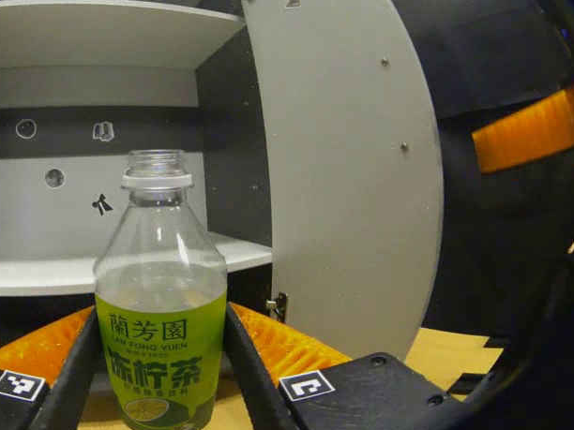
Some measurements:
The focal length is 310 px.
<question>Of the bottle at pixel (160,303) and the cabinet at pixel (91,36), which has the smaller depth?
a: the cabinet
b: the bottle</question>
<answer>b: the bottle</answer>
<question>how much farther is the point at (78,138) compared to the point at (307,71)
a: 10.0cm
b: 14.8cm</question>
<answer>a: 10.0cm</answer>
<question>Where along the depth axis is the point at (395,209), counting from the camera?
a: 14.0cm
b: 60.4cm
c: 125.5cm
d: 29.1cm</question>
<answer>d: 29.1cm</answer>
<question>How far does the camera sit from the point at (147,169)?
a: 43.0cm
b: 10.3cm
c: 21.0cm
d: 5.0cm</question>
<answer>b: 10.3cm</answer>
